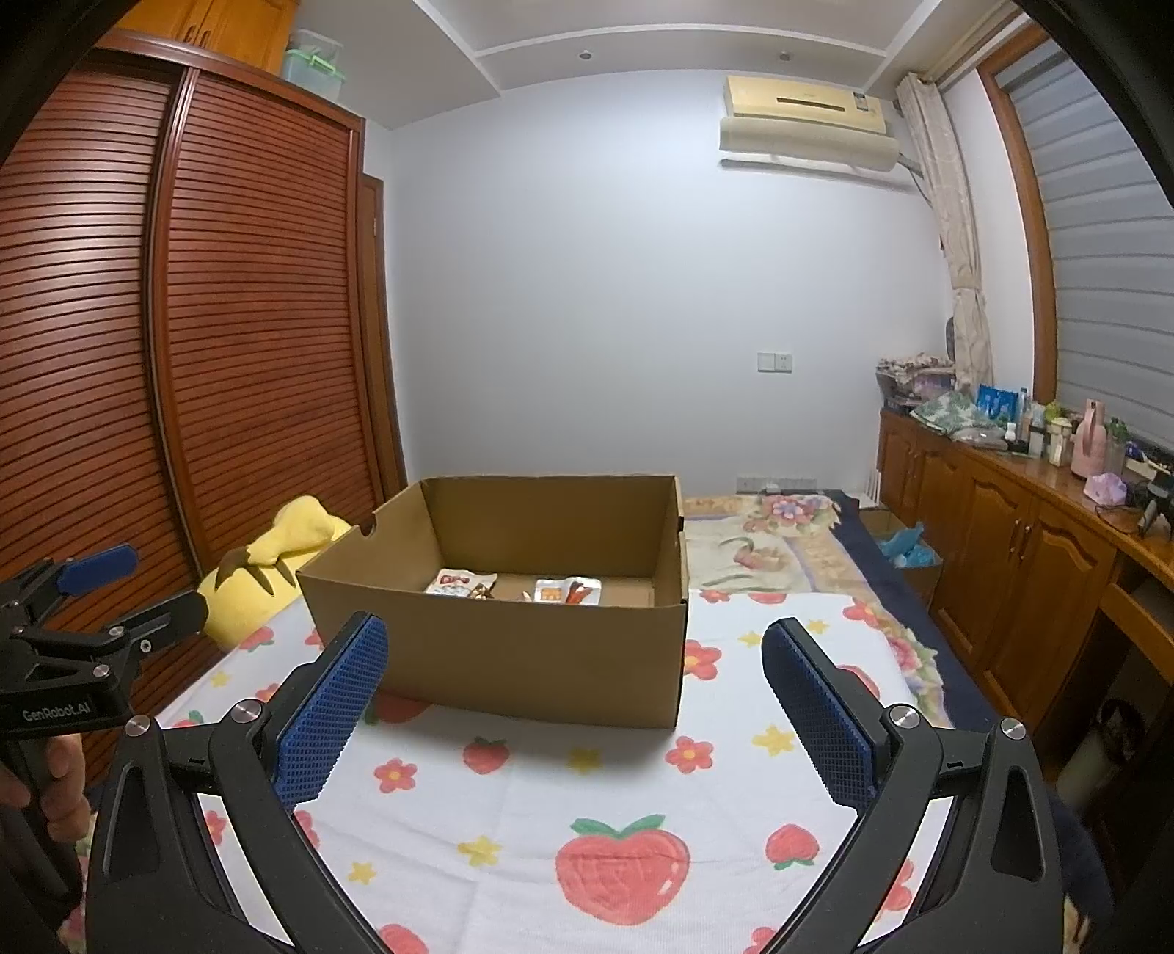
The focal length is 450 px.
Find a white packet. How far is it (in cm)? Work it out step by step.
Position in the image: (577, 591)
Edges: (535, 589), (599, 591)
Apparent size = sqrt((599 - 535)^2 + (591 - 589)^2) = 64 px
Physical size ≈ 7.0 cm
Distance from the camera = focal length * physical size / apparent size = 450 * 7.0 / 64 = 49.2 cm
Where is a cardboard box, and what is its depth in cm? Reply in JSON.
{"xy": [605, 664], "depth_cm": 28.6}
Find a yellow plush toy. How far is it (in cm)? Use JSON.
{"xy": [254, 581], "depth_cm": 62.1}
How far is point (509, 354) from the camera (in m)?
2.20
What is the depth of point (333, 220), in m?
1.04
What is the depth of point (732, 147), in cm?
156.2
